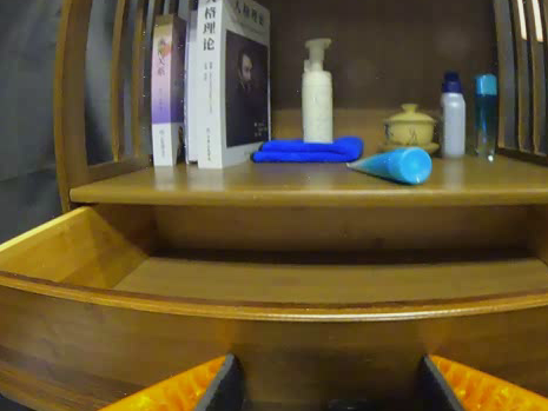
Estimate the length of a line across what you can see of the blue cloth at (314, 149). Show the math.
Actual size ≈ 13.9 cm
Edges: (258, 149), (362, 149)
Size in pixels = 362 − 258 = 104 px
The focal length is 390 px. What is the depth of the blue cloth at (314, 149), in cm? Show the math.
Distance = focal length × actual size ÷ size in pixels = 390 × 13.9 ÷ 104 = 52.1 cm
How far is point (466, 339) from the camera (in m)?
0.139
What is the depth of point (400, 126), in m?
0.525
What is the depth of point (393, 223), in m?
0.463
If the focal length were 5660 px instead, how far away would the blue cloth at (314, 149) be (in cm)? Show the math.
Distance = focal length × actual size ÷ size in pixels = 5660 × 13.9 ÷ 104 = 756.5 cm
